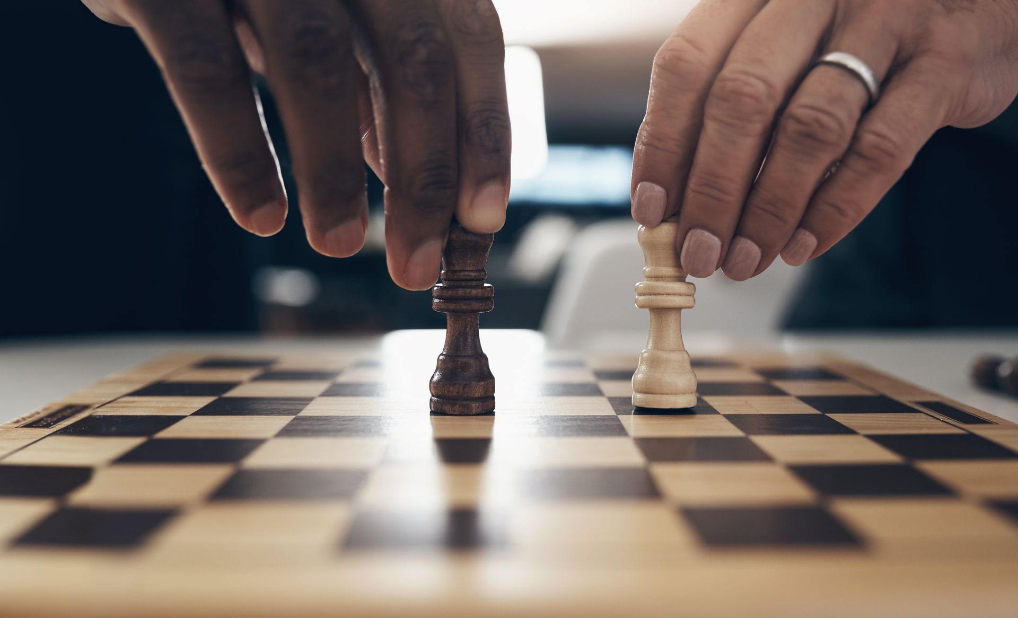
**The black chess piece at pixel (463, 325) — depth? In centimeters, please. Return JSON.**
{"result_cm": 35.4}

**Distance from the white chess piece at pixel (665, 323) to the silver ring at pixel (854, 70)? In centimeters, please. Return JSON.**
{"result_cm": 10.4}

